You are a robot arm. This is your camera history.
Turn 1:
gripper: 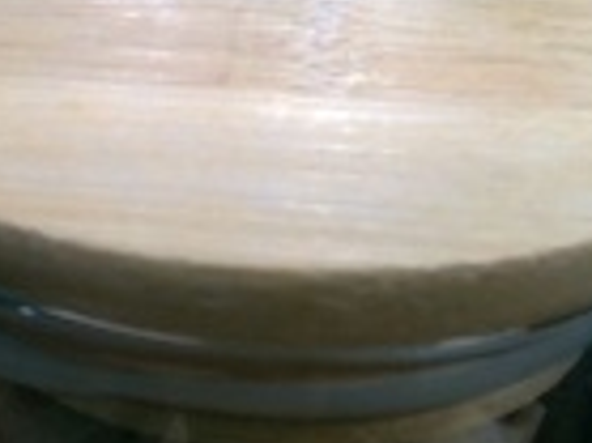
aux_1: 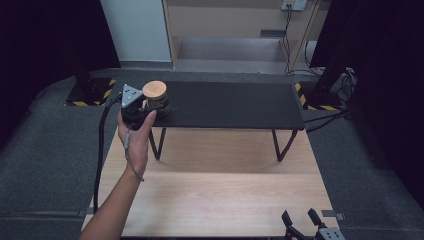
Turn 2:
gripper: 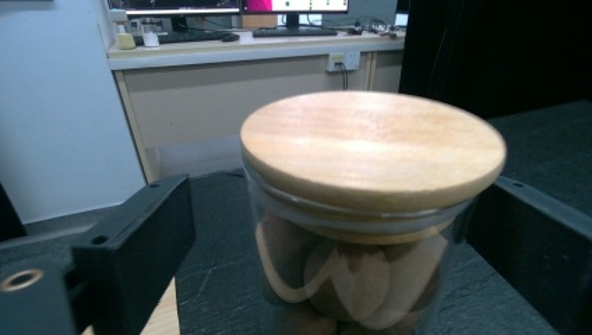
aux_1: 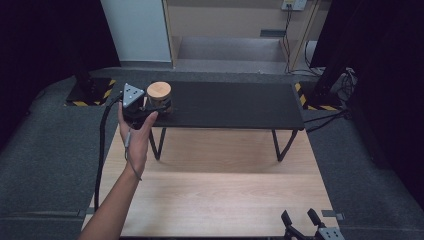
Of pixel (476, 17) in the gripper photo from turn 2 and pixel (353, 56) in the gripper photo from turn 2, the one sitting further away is pixel (353, 56) in the gripper photo from turn 2.
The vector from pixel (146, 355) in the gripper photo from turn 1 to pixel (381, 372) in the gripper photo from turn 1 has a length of 1.4 cm.
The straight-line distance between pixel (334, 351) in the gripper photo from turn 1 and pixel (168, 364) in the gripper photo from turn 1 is 1.0 cm.
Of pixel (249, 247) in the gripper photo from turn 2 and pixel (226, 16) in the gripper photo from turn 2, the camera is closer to pixel (249, 247) in the gripper photo from turn 2.
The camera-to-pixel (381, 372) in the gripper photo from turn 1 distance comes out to 5.5 cm.
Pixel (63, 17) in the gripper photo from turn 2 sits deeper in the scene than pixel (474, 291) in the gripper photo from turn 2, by 66.2 cm.
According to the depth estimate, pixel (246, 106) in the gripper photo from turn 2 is 145.0 cm from the camera.
